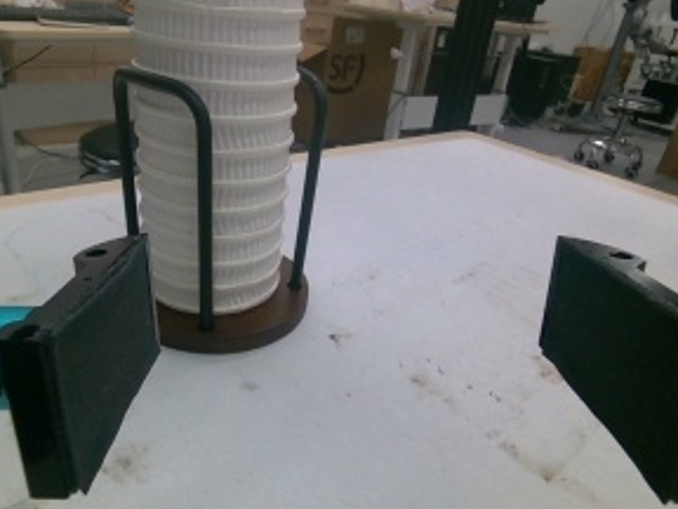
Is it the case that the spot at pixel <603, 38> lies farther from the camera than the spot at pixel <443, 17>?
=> Yes.
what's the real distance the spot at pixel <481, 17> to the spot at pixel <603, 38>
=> 14.8 ft
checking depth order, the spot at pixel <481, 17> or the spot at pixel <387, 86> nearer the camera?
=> The spot at pixel <481, 17>, by the look of it.
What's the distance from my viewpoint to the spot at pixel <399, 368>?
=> It's about 0.9 ft away.
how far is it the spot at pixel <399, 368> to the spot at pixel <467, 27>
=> roughly 4.4 ft
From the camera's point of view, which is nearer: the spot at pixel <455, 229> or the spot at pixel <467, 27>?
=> The spot at pixel <455, 229> is closer to the camera.
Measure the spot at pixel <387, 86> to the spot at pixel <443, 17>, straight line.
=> Looks like 2.3 ft.
